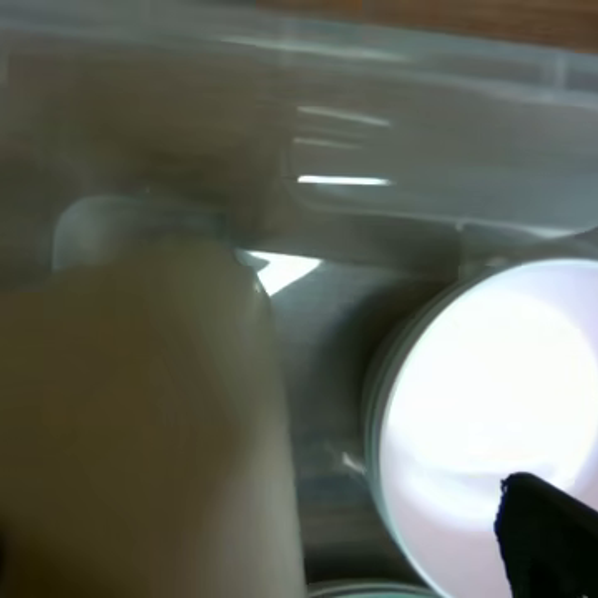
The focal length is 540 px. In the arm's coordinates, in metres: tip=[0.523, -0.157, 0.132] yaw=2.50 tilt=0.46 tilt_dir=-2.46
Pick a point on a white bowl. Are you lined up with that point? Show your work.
White bowl: pixel (555, 399)
Going straight down, the gripper lands at: (218, 377)
Error right in the image ≈ 0.118 m
Error up in the image ≈ -0.002 m
Image right, in the arm's axes = (cos(yaw), sin(yaw)) = (cos(2.50), sin(2.50)) = (-0.801, 0.598)
Image up, in the arm's axes = (-sin(yaw), cos(yaw)) = (-0.598, -0.801)
Move = error right × image right + error up × image up = 0.118 × (-0.801, 0.598) + (-0.002) × (-0.598, -0.801) = (-0.093, 0.072) m
New position = tip + move = (0.523, -0.157) + (-0.093, 0.072) = (0.430, -0.085) m
Length of the move = √((-0.093)² + 0.072²) = 0.118 m
Lined up (within 0.02 m)? 0.118 ≥ 0.02, so no
